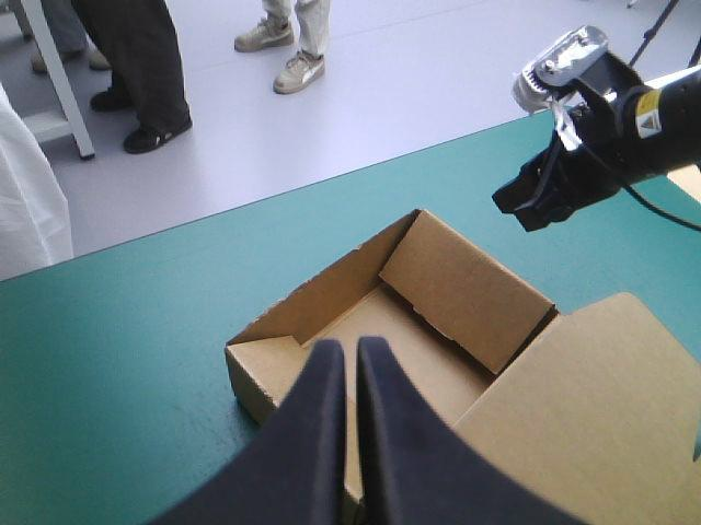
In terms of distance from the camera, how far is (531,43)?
263.3 centimetres

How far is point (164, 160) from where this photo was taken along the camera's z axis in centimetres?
191.6

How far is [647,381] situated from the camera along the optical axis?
1.755 feet

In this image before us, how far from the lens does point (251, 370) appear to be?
1.598ft

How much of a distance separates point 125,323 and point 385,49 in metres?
2.148

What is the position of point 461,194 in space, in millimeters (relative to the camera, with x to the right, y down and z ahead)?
(173, -62, 811)

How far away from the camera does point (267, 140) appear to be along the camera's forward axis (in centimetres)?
202.2

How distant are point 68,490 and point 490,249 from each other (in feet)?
1.822

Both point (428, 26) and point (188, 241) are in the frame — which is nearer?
point (188, 241)

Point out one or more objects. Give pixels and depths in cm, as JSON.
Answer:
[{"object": "tray", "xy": [438, 286], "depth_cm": 62.5}]

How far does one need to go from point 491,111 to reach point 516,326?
5.903 feet

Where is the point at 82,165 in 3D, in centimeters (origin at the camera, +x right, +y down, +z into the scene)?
(-90.3, -24.1, 187.4)

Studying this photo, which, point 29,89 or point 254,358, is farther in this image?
point 29,89

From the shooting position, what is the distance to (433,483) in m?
0.066

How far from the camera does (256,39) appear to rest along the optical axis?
245.6cm

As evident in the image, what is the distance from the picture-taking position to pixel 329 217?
0.771 metres

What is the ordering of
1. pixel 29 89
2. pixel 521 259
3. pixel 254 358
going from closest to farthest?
pixel 254 358 < pixel 521 259 < pixel 29 89

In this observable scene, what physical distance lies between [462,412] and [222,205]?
134.4cm
